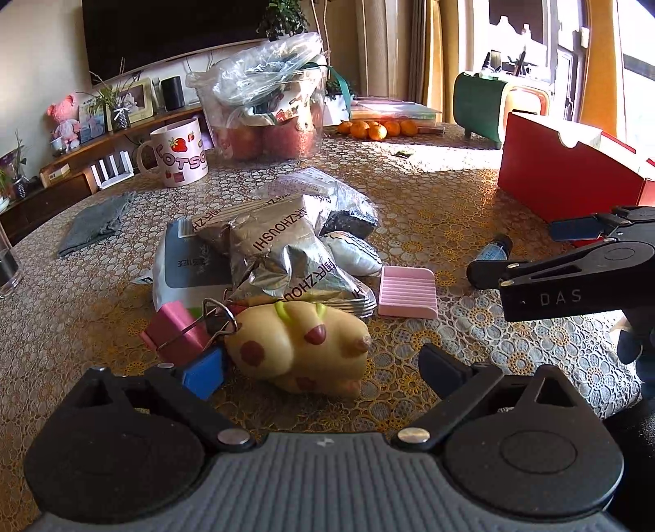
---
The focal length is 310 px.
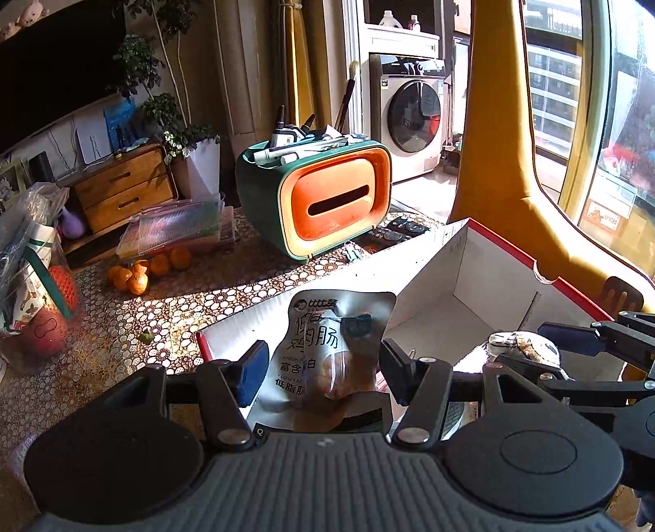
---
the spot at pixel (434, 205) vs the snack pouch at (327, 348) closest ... snack pouch at (327, 348)
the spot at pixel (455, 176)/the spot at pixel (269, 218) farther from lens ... spot at pixel (455, 176)
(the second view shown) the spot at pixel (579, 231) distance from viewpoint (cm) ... 49.4
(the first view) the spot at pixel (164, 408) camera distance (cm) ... 7.3
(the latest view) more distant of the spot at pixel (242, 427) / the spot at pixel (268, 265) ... spot at pixel (268, 265)
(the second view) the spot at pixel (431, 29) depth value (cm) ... 146.6
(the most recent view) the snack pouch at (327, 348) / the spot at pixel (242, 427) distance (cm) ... 8.1
